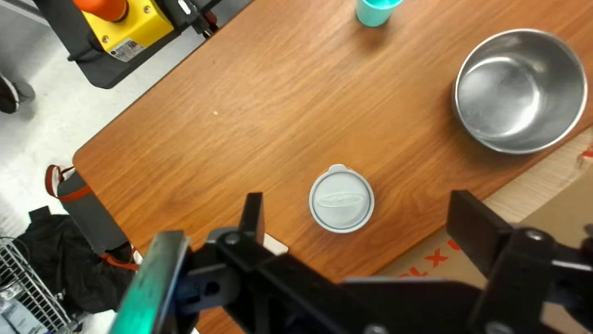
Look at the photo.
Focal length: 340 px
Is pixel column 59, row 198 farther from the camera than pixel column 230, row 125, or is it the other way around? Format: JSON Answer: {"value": "pixel column 59, row 198"}
